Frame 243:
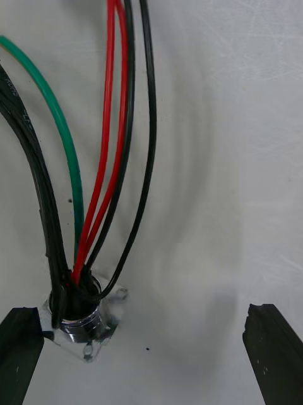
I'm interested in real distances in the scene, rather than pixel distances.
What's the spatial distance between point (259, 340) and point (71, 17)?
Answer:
14.8 cm
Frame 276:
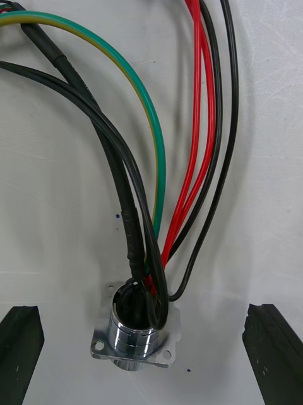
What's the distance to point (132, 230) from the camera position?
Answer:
9.0 cm
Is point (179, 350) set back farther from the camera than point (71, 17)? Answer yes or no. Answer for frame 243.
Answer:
Yes
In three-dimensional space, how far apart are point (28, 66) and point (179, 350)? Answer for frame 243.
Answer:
15.3 cm
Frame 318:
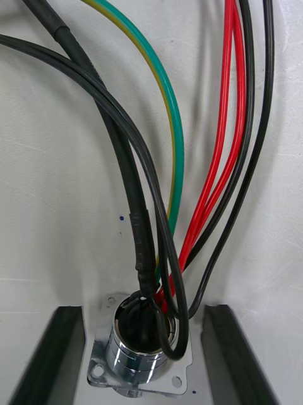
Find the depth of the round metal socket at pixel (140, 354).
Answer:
8.1 cm
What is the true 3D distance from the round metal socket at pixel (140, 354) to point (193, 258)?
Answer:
3.7 cm
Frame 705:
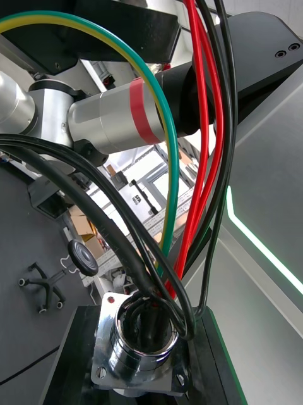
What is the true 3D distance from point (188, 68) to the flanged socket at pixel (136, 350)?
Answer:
29.7 cm
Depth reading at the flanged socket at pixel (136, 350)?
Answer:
8.3 cm
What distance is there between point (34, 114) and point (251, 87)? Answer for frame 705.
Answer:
27.8 cm
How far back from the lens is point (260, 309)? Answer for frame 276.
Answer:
9.6 cm
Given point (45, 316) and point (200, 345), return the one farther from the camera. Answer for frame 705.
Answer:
Point (45, 316)
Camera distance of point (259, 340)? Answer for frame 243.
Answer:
9.6 cm
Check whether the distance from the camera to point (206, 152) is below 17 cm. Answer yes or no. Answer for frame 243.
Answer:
Yes
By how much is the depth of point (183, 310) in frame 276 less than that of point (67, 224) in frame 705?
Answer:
302.9 cm
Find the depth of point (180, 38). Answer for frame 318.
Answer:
8.2 cm
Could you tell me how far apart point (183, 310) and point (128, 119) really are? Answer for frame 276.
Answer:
9.1 cm
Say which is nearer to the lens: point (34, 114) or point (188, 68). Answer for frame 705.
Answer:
Point (188, 68)
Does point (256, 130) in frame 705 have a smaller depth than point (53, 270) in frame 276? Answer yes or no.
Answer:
No
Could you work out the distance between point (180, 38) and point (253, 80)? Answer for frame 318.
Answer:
2.8 cm
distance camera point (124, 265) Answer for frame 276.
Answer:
11.7 cm
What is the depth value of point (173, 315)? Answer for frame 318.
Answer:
8.3 cm
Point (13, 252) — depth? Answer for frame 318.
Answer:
10.7 cm
